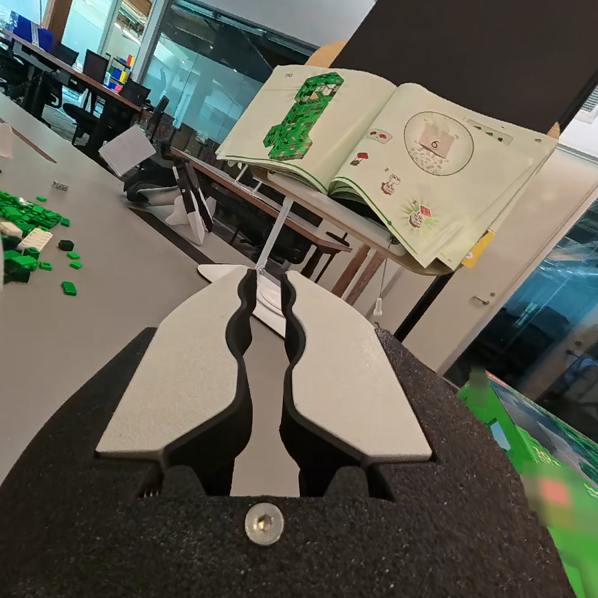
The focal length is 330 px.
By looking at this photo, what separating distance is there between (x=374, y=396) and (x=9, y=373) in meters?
0.196

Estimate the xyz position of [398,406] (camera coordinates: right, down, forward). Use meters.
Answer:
(0.021, 0.024, 0.075)

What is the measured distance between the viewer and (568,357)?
3382mm

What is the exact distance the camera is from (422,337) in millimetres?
3764

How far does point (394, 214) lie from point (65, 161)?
2.307ft

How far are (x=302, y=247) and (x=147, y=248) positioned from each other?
2.252m

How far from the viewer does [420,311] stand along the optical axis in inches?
59.36

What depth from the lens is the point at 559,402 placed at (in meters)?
3.215

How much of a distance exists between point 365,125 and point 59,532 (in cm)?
48.0

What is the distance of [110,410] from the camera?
6.7 centimetres

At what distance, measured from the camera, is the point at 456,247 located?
375 mm

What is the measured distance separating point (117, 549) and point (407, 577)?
1.58 inches

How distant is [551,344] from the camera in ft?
11.353

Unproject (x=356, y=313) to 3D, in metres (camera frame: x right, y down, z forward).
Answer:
(0.017, 0.004, 0.103)

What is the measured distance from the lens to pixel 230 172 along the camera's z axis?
463.4 centimetres

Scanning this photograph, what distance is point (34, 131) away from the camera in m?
0.748

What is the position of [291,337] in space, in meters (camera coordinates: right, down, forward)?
(-0.003, 0.012, 0.101)

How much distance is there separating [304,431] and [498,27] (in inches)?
22.18
